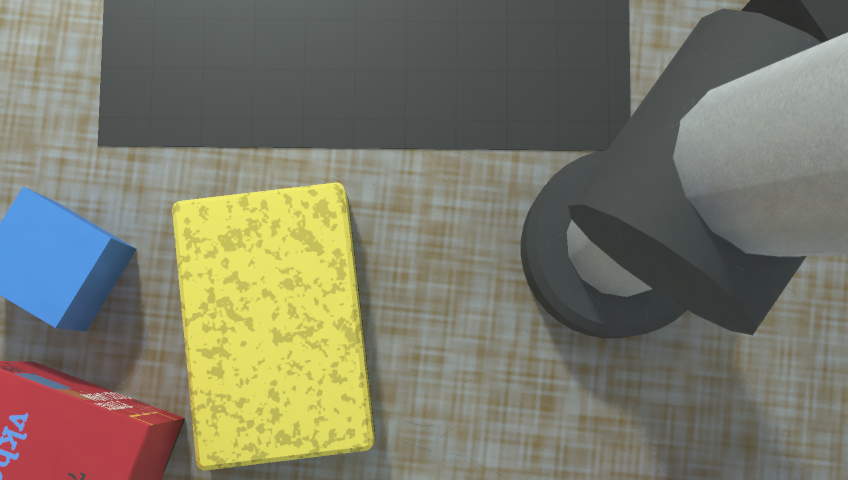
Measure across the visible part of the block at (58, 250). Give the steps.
True size ≈ 4.4 cm
Endpoints: (24, 309), (80, 216)
Size in the image = √((80 - 24)² + (309 - 216)²) = 109 px
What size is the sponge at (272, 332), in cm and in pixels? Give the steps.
True size ≈ 11.4 cm
Endpoints: (256, 192), (287, 459)
Size in the image = √((287 - 256)² + (459 - 192)²) = 269 px
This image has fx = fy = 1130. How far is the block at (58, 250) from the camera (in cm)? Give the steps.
Depth = focal length · true size / size in the image = 1130 · 4.4 / 109 = 45.6 cm
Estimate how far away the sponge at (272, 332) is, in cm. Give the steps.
Depth = focal length · true size / size in the image = 1130 · 11.4 / 269 = 47.9 cm
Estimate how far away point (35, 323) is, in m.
0.503
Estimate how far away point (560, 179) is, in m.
0.477
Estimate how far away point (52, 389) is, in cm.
43.6
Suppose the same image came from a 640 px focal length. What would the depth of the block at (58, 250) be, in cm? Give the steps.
Depth = focal length · true size / size in the image = 640 · 4.4 / 109 = 25.8 cm
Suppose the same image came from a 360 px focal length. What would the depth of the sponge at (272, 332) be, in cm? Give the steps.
Depth = focal length · true size / size in the image = 360 · 11.4 / 269 = 15.3 cm
